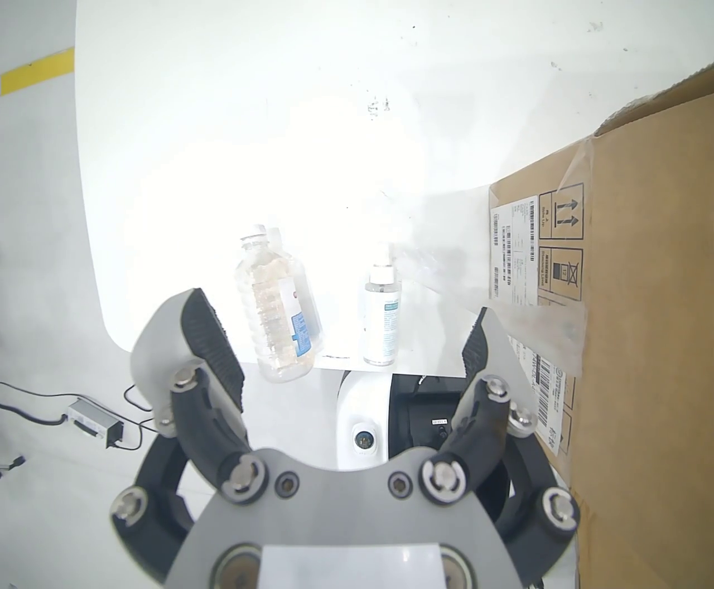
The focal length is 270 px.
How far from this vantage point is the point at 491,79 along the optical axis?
0.27m

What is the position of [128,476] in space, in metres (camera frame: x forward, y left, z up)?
(1.323, 1.165, -0.950)

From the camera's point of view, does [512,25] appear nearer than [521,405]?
No

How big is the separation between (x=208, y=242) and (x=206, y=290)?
6.5 centimetres

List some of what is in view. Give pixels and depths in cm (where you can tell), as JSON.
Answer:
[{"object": "table", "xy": [278, 111], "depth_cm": 30.4}, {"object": "white spray bottle", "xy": [382, 317], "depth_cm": 30.0}, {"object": "clear bottle", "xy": [276, 313]}]

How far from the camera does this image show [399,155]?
0.972ft

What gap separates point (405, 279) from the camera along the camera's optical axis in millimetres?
323

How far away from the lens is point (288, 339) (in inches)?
11.70

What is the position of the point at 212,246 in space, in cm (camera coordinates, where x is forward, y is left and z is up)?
(35.0, 17.9, 6.9)

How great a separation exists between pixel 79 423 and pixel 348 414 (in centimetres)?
146.2

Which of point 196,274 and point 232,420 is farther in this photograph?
point 196,274

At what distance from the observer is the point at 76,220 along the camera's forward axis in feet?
3.62

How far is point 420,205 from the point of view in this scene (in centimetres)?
30.4

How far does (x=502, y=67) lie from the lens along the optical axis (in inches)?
10.40

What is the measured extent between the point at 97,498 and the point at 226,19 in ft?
7.47

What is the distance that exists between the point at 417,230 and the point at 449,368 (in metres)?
0.18

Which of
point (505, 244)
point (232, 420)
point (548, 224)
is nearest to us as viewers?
point (232, 420)

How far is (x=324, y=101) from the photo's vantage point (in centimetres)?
29.5
